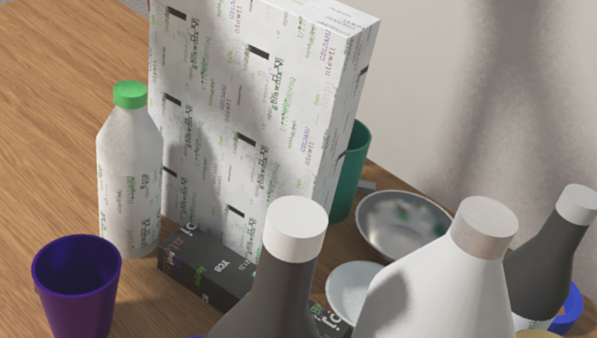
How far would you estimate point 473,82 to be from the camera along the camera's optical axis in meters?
1.113

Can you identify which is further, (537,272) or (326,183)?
(326,183)

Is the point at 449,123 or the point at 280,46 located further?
the point at 449,123

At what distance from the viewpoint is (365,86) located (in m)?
1.281

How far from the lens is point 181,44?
0.569 meters

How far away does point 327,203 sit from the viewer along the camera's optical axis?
617 mm

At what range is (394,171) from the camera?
1.316m

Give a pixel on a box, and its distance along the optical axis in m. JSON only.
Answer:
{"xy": [253, 106], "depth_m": 0.554}

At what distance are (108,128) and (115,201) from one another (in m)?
0.076

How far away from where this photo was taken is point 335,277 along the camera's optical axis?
65.6 cm

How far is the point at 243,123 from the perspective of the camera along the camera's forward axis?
0.571 meters

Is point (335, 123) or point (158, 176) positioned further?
point (158, 176)

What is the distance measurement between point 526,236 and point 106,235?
82.3 centimetres

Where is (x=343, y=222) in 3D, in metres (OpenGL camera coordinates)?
(0.056, -0.065, -0.754)

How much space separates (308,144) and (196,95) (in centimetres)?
12.8

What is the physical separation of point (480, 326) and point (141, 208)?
390 mm

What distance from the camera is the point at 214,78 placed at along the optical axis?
1.855 ft

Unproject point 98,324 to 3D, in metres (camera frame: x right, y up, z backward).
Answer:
(-0.176, -0.137, -0.539)

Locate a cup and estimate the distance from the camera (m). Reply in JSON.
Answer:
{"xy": [77, 276], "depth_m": 0.569}
